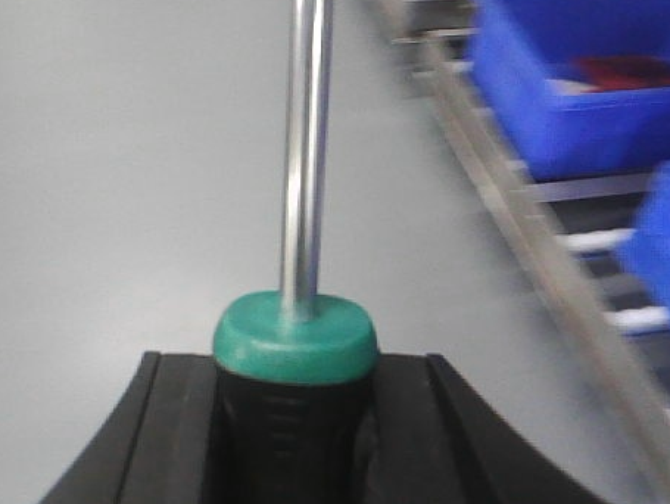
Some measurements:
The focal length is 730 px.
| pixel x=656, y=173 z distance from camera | 1.21 meters |
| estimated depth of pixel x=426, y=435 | 0.10 meters |
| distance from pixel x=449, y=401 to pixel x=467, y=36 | 1.44 meters |
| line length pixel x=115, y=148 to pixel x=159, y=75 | 0.31 meters |
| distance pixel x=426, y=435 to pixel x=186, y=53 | 2.07 meters |
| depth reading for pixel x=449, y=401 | 0.10 meters |
